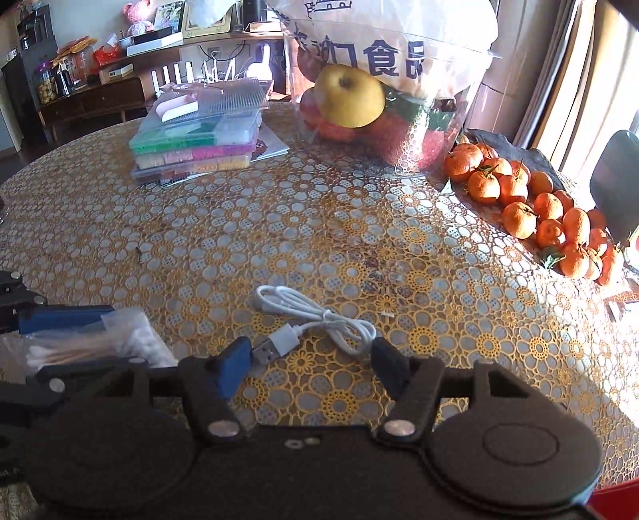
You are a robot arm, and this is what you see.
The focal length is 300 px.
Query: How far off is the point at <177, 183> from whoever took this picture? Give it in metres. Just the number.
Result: 0.267
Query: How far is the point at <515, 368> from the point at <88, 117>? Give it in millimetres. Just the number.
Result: 2356
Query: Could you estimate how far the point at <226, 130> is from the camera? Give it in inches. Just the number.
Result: 9.7
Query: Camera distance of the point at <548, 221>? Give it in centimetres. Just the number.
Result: 21.9
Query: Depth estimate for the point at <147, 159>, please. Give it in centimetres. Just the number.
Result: 25.1
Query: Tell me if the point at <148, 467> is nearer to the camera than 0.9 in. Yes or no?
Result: No
